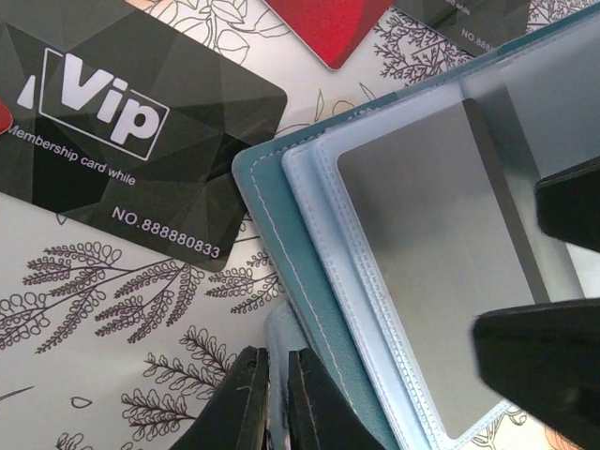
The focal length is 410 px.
Input: The point at x=322, y=129 or the point at x=62, y=359, which one's closer? Answer in JSON.
Output: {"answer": "point at x=62, y=359"}
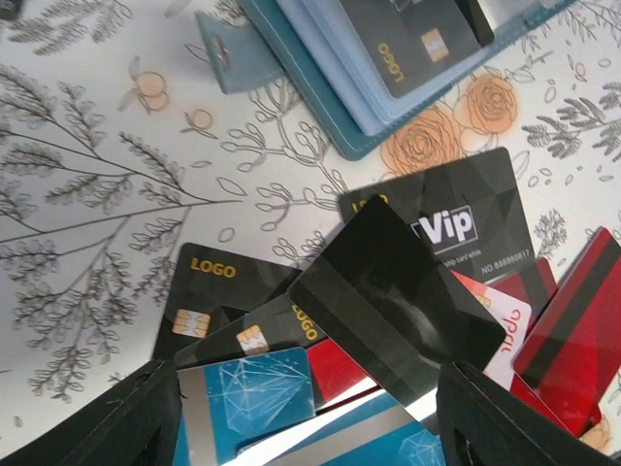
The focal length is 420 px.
Input: The point at x=29, y=394 or the point at x=379, y=297, which one's closer? Answer in JSON.
Output: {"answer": "point at x=29, y=394"}
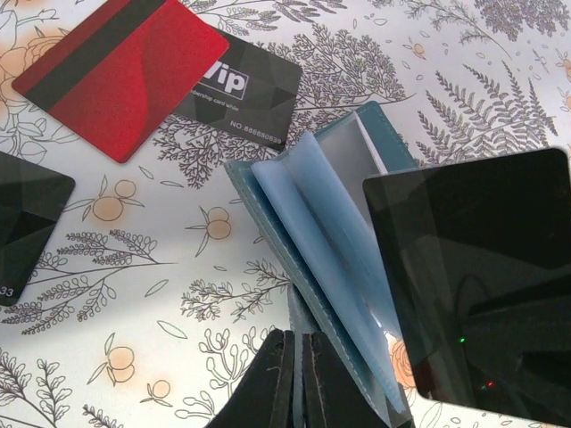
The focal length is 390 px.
Input: The point at x=481, y=226 or the point at x=564, y=142, which one's closer? Answer in JSON.
Output: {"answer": "point at x=481, y=226"}
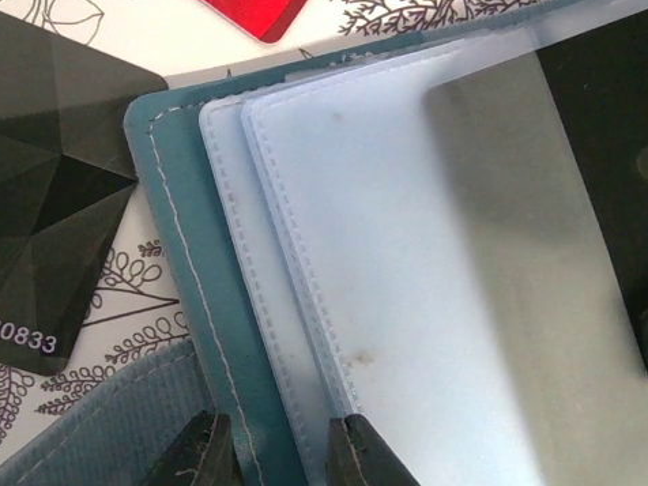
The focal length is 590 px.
Input: The point at x=179, y=157 or the point at x=447, y=22, which one's closer? Answer in JSON.
Output: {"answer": "point at x=179, y=157"}
